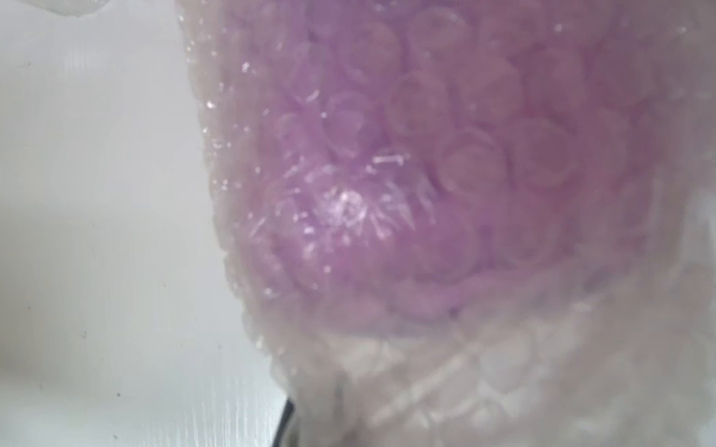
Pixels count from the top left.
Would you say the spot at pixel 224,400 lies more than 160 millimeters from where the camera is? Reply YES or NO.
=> YES
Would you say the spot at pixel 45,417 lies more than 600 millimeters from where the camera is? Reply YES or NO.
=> NO
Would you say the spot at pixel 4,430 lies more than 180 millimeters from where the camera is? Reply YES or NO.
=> YES
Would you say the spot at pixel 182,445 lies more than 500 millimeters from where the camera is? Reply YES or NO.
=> NO
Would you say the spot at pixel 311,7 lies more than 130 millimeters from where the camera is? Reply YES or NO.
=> NO
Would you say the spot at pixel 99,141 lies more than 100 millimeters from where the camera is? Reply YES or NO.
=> YES
